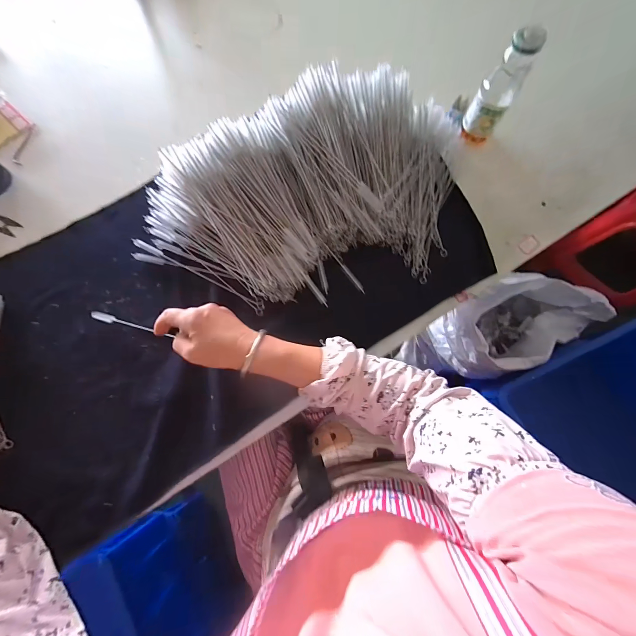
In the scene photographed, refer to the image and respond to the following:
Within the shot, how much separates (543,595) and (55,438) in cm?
55.8

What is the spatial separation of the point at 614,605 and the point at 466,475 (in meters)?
0.096

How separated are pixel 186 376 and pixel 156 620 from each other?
490 mm

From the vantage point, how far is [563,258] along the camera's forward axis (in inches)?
44.52

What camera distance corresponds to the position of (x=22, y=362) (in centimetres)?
45.4

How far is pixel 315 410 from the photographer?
511mm

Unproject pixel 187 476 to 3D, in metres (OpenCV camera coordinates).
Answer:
(-0.174, 0.211, 0.407)

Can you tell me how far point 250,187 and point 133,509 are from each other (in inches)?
18.65

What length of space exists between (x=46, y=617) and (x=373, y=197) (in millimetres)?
615

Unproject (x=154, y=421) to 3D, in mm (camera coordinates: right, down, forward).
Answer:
(-228, 145, 427)

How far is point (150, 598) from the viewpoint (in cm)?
57.4

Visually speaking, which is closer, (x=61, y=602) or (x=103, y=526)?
(x=61, y=602)

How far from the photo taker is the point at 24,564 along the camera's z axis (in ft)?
1.037

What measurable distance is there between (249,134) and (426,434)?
0.480 metres

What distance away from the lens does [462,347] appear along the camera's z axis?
740mm

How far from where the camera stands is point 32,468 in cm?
42.4

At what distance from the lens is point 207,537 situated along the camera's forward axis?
818mm

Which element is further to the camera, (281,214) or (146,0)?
(146,0)

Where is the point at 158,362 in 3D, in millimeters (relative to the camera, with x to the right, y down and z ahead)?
(-231, 64, 445)

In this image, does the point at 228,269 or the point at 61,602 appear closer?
the point at 61,602

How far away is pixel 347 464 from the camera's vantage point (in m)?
0.438

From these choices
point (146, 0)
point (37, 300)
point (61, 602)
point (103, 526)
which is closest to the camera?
point (61, 602)

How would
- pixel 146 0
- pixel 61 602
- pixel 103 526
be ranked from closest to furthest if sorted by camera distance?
pixel 61 602 → pixel 103 526 → pixel 146 0
